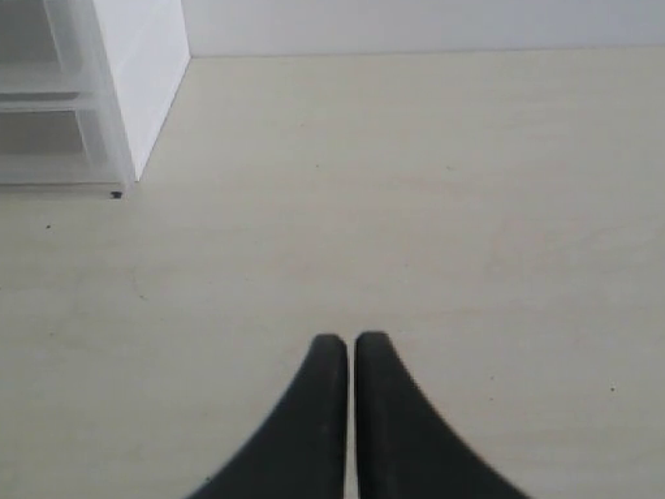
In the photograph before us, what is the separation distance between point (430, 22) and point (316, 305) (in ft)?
1.272

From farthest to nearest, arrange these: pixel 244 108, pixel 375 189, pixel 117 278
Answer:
pixel 244 108 → pixel 375 189 → pixel 117 278

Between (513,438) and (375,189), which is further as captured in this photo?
(375,189)

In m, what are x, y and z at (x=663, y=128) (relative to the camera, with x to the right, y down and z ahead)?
(0.279, -0.102, 0.531)

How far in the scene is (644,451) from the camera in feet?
0.980

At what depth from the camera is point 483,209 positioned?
44.9 centimetres

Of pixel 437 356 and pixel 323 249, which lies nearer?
pixel 437 356

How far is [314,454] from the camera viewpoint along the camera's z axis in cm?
7.9

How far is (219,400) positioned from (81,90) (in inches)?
9.34

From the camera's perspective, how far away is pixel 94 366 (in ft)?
1.149

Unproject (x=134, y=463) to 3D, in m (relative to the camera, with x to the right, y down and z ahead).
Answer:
(-0.090, 0.097, 0.305)

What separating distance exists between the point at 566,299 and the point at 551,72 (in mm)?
332

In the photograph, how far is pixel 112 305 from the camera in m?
0.386

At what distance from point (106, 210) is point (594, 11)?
507mm

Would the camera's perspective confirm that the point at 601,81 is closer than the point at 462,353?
No

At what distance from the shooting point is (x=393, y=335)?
359mm

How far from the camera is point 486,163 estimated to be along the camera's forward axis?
0.497 metres

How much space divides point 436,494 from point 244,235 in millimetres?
373

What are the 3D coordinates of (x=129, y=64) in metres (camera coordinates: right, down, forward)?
(-0.148, -0.135, 0.468)

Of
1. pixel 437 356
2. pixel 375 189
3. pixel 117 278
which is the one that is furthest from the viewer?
pixel 375 189

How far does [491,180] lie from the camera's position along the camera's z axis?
477mm

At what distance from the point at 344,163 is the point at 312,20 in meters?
0.216

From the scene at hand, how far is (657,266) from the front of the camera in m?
0.396
